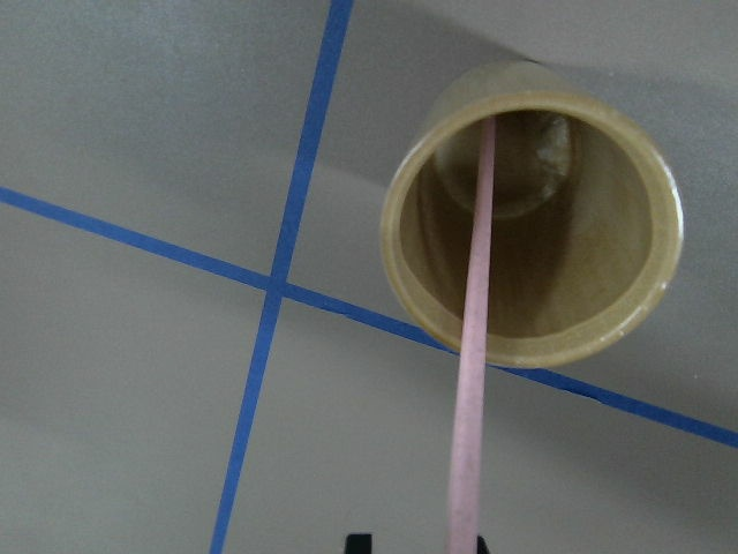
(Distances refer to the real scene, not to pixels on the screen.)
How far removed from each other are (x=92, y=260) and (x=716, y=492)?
0.409 metres

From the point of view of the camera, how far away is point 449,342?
0.164 m

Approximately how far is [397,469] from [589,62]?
0.884ft

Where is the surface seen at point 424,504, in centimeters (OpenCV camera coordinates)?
(3.8, 16.0, 37.2)

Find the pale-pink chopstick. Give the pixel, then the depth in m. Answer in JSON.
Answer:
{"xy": [471, 345], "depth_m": 0.145}

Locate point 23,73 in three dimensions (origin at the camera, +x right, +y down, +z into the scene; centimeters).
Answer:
(-18.3, -10.6, 28.0)

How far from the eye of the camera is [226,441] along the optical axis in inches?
14.72

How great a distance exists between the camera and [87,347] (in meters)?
0.355

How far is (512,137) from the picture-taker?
0.248 meters

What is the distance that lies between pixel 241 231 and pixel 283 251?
26 mm

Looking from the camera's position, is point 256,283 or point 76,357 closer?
point 256,283

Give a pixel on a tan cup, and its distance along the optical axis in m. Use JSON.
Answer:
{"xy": [532, 219], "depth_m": 0.249}

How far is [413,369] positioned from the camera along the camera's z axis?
324mm

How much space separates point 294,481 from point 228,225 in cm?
19.5

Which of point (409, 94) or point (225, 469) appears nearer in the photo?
point (409, 94)

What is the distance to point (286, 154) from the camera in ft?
0.909

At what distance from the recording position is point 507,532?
1.217ft

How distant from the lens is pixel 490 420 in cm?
33.1

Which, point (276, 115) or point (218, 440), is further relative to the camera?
point (218, 440)
